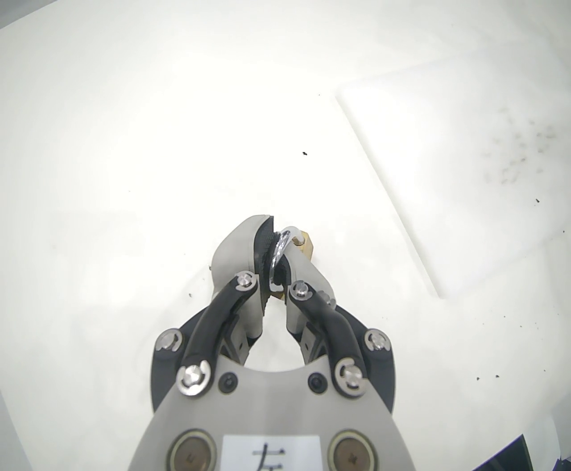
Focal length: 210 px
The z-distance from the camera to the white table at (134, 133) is 18 centimetres.
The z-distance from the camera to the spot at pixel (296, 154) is 18 centimetres.
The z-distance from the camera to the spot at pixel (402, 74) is 19 centimetres.
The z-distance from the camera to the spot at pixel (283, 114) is 19 centimetres.
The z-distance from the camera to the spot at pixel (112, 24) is 19 centimetres.
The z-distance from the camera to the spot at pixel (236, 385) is 6 centimetres.
